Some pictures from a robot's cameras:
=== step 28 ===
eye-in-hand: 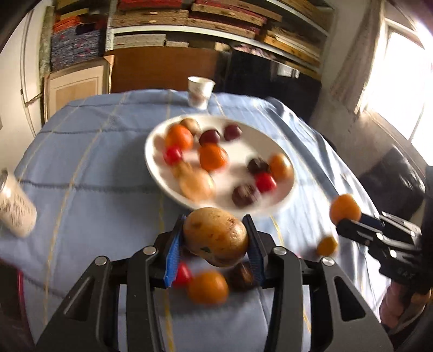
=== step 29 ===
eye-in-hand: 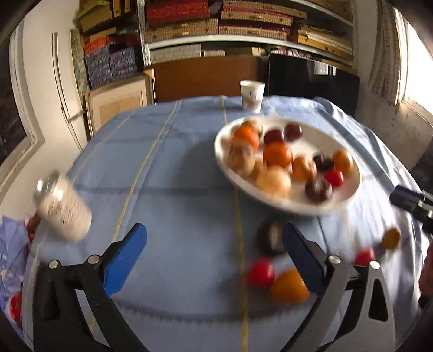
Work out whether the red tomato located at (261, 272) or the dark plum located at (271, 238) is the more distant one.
The farther one is the dark plum.
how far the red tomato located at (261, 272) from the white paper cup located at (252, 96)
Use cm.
Roughly 42.7 centimeters in a straight line.
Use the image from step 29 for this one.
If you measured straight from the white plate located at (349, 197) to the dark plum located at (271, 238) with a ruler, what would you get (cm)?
Looks like 13.0 centimeters.
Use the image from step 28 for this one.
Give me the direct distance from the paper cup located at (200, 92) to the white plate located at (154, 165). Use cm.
Roughly 29.5 centimeters in a straight line.
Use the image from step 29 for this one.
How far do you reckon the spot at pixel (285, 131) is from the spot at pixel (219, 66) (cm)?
About 103.4 centimeters apart.
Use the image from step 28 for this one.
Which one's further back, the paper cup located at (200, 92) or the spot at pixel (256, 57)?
The more distant is the spot at pixel (256, 57).
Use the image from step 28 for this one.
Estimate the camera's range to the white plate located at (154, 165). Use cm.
It's 22.2 centimeters away.
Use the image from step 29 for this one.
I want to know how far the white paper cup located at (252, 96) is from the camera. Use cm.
It's roughly 41.4 centimeters from the lens.
